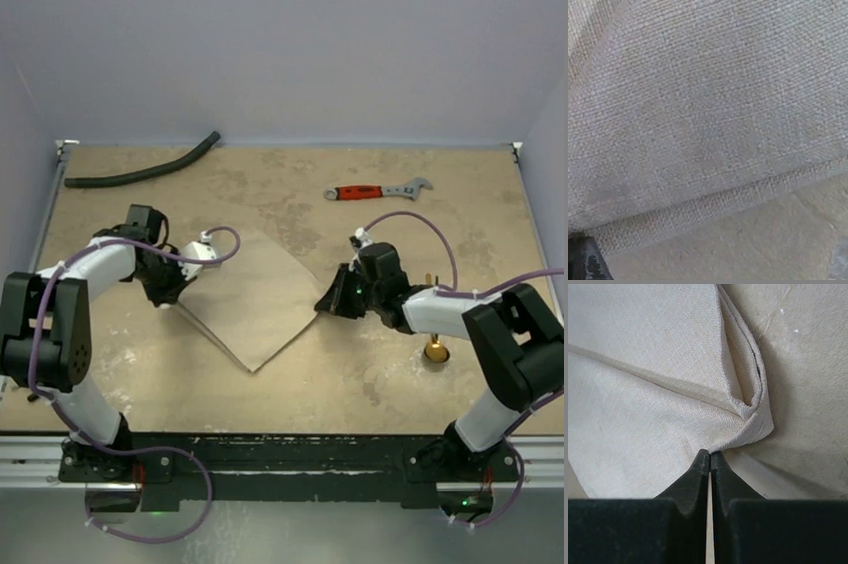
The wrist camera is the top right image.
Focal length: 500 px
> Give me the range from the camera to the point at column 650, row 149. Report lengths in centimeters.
13.7 centimeters.
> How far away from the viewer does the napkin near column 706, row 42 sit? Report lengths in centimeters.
12.9 centimeters.
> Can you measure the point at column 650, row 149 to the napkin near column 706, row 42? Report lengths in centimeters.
3.2 centimeters.
